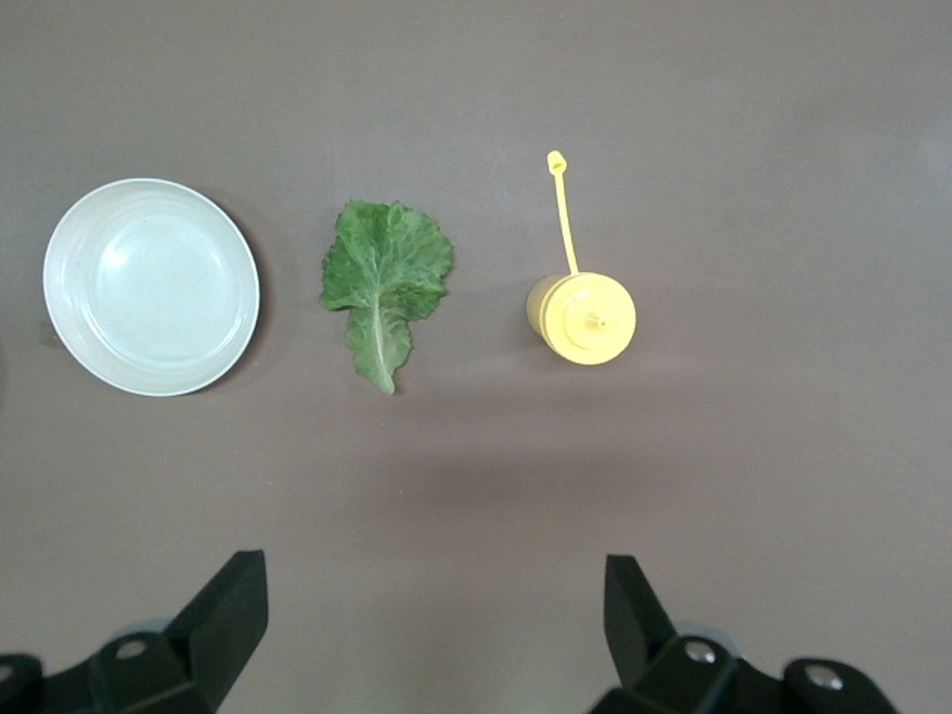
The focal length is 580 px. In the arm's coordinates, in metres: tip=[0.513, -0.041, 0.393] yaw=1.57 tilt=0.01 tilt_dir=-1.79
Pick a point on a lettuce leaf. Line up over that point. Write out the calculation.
Lettuce leaf: pixel (388, 261)
Going straight down, the gripper lands at: (470, 374)
Offset right in the image ~ -0.073 m
Offset up in the image ~ 0.109 m
Image right, in the arm's axes = (cos(yaw), sin(yaw)) = (cos(1.57), sin(1.57)) = (0.001, 1.000)
Image up, in the arm's axes = (-sin(yaw), cos(yaw)) = (-1.000, 0.001)
Move = offset right * image right + offset up * image up = -0.073 * (0.001, 1.000) + 0.109 * (-1.000, 0.001) = (-0.109, -0.073) m
Goal = tip + move = (0.513, -0.041) + (-0.109, -0.073) = (0.404, -0.114) m
Distance to move = sqrt((-0.109)**2 + (-0.073)**2) = 0.131 m
Lined up before the move (within 0.02 m)? 0.131 >= 0.02, so no
